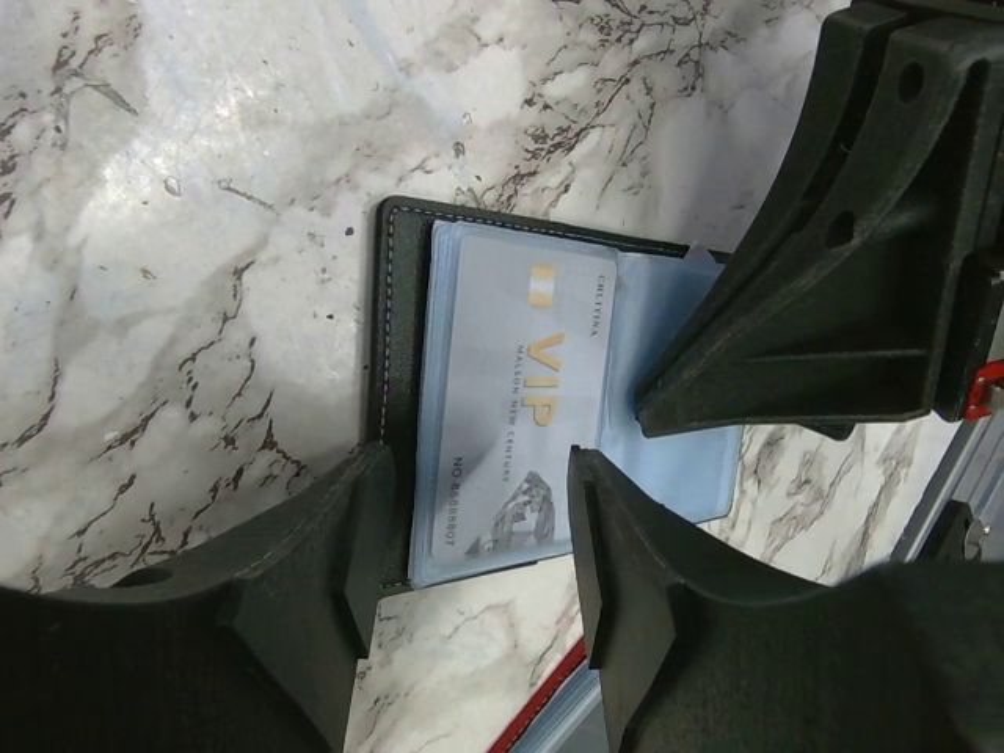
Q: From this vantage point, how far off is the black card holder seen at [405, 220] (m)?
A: 0.150
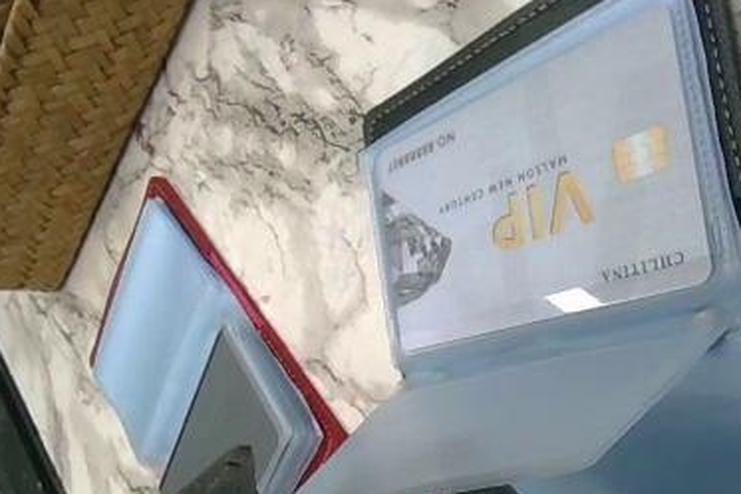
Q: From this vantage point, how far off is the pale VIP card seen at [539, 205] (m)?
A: 0.169
